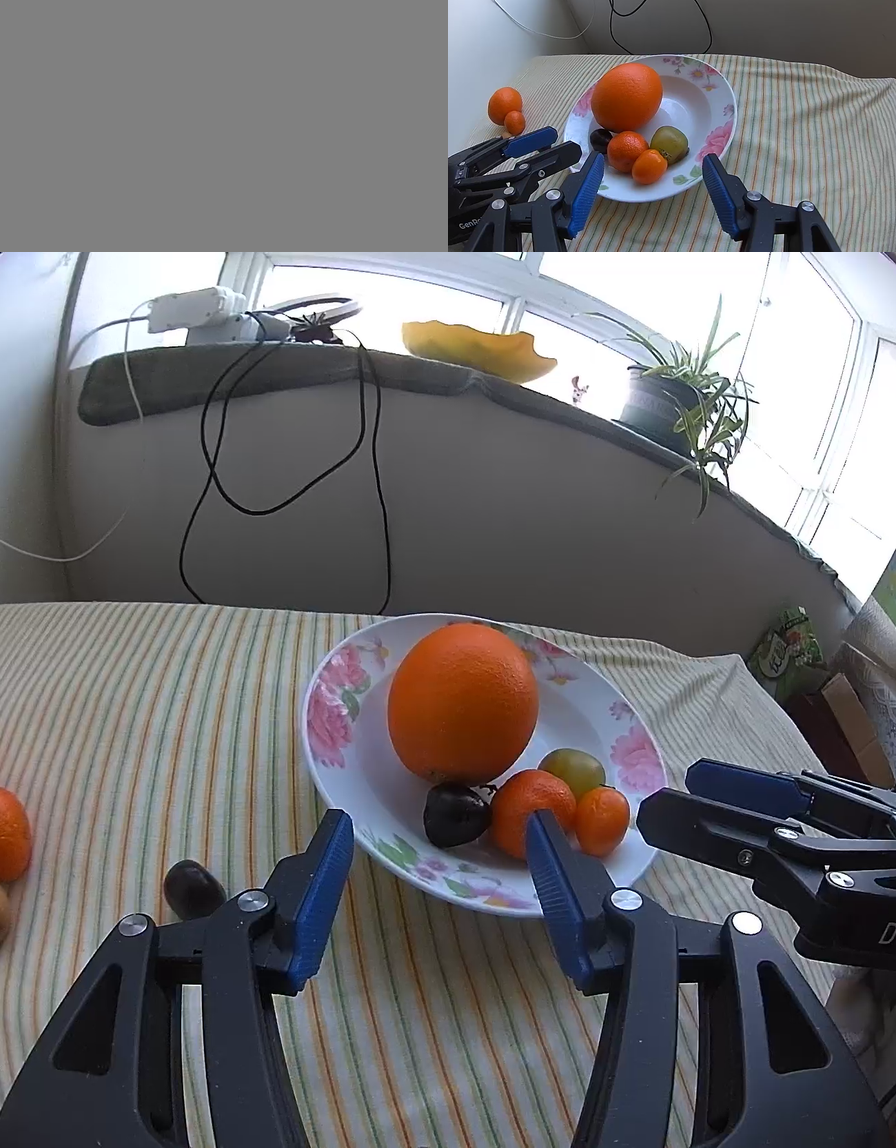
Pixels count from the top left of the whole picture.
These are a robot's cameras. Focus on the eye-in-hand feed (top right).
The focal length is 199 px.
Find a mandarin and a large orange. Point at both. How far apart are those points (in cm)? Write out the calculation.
Mandarin: pixel (627, 151), depth ~ 15.6 cm
Large orange: pixel (627, 97), depth ~ 17.0 cm
Offset in the image plane ~ 4.4 cm
Depth offset = 17.0 - 15.6 = 1.4 cm
Distance = sqrt(offset in the image plane**2 + depth offset**2) = sqrt(4.4**2 + 1.4**2) = 4.6 cm
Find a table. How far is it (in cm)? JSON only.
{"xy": [811, 127], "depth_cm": 15.2}
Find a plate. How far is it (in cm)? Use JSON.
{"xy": [718, 82], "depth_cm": 18.9}
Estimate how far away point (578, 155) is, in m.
0.144
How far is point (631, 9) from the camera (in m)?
0.463
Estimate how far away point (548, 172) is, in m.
0.119
